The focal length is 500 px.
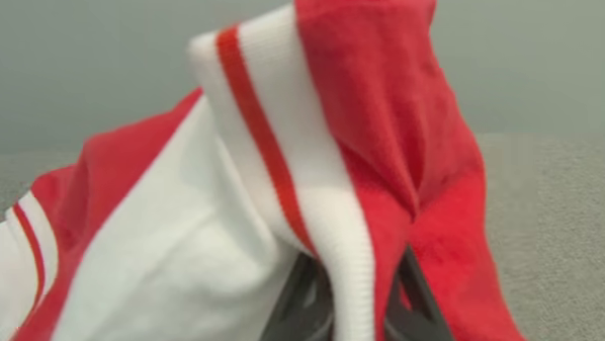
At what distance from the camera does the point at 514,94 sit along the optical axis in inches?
30.74

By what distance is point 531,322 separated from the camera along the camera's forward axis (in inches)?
10.52

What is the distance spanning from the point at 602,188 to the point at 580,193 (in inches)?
1.12

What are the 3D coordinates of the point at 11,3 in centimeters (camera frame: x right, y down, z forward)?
(-25.6, -14.7, 46.5)

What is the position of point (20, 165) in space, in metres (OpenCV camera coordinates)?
(-0.169, -0.003, 0.309)

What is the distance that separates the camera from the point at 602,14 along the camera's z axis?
28.35 inches

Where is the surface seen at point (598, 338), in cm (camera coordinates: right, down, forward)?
(17.4, 9.8, 26.6)

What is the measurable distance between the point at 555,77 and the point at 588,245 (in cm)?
53.6

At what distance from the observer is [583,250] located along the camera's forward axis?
0.32 metres

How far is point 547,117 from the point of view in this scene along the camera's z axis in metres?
0.84

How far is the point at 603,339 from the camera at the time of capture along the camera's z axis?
26.7cm

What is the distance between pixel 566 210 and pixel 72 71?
47.9 cm

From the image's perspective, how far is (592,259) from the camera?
0.32 metres

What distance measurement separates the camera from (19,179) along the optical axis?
296mm

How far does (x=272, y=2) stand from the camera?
54.5cm
